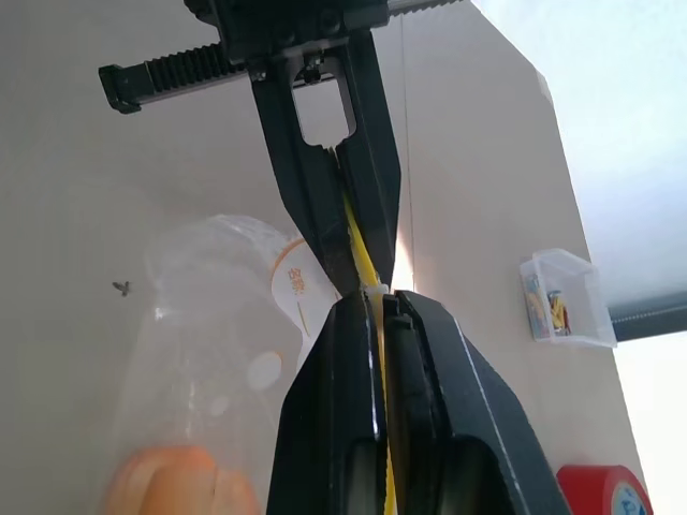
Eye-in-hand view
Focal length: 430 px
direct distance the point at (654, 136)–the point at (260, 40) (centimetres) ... 96.6
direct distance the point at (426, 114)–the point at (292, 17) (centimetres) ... 38.5
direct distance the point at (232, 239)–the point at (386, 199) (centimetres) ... 15.6
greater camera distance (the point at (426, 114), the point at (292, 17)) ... point at (426, 114)
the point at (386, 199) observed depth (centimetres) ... 11.5
